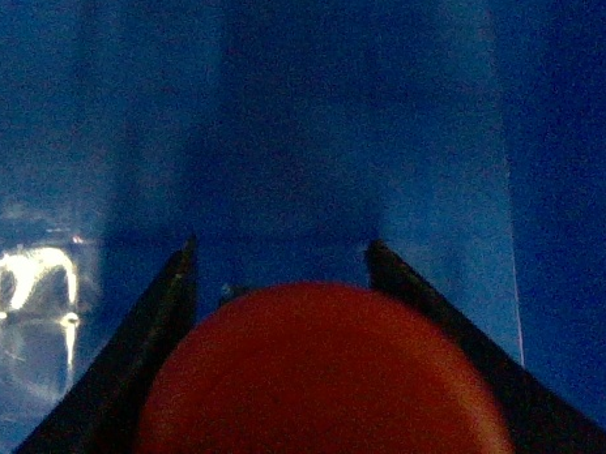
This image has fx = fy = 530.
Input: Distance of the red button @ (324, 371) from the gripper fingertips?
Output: 4.1 cm
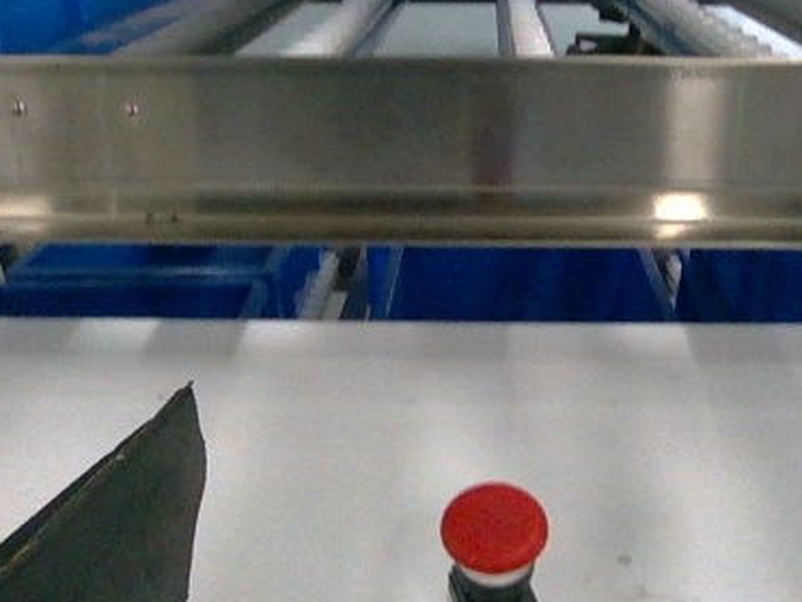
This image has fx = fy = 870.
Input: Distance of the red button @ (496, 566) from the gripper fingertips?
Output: 21.3 cm
